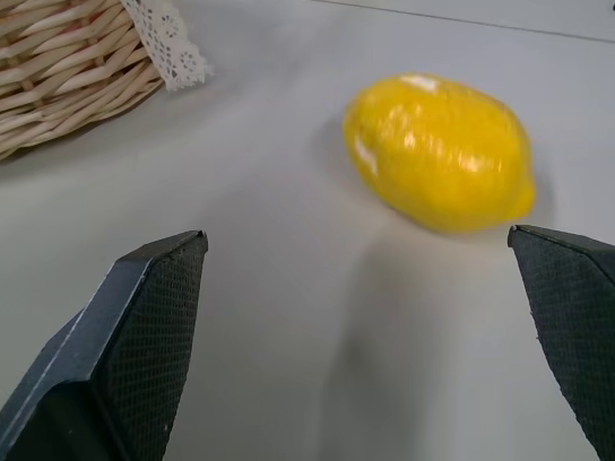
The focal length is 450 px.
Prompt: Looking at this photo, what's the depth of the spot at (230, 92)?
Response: 240 millimetres

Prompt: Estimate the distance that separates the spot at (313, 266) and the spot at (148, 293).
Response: 94 millimetres

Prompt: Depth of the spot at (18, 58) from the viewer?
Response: 183 millimetres

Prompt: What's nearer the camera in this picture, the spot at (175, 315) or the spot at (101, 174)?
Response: the spot at (175, 315)

